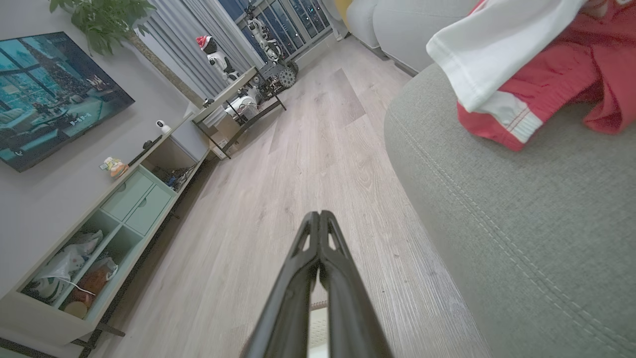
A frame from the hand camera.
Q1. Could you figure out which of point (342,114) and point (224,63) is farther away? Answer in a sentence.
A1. Between point (342,114) and point (224,63), the object deeper in the scene is point (224,63).

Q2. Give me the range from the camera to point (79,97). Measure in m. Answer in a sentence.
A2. Point (79,97) sits 1.96 meters from the camera.

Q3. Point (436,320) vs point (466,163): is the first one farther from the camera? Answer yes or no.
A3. yes

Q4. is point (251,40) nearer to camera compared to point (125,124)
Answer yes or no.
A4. no

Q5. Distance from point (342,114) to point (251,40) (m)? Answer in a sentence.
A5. The distance separating point (251,40) and point (342,114) is roughly 2.81 meters.

